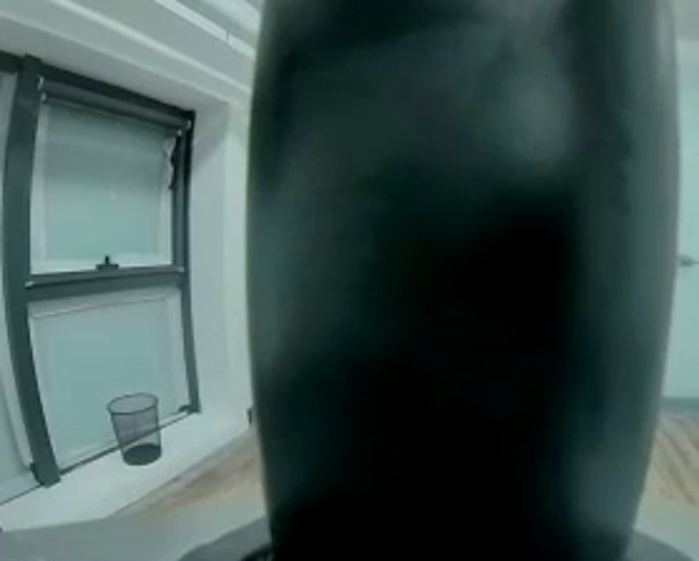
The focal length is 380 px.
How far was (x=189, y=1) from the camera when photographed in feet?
4.357

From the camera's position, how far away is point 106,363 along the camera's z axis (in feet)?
5.833

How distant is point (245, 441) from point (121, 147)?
166.1 centimetres

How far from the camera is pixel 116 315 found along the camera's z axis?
1.829 m

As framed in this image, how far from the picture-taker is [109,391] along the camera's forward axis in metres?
1.786

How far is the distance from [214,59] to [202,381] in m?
1.720

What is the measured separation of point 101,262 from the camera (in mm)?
1760

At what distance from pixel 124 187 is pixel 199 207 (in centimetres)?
39.9

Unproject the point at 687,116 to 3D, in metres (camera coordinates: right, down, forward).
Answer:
(2.033, -1.044, 1.647)

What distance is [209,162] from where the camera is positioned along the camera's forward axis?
2.006 m

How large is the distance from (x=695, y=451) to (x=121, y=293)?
10.080 feet

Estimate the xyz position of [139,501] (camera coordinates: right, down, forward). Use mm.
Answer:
(-950, 943, 1495)

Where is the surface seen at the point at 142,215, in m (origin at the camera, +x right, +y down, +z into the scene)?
(-1.094, -0.333, 1.946)

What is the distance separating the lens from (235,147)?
1.996 meters

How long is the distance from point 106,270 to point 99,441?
819mm

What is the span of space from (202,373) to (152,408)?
1.493 ft

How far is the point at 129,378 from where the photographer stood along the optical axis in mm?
1893

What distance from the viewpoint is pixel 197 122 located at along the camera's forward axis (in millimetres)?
2034
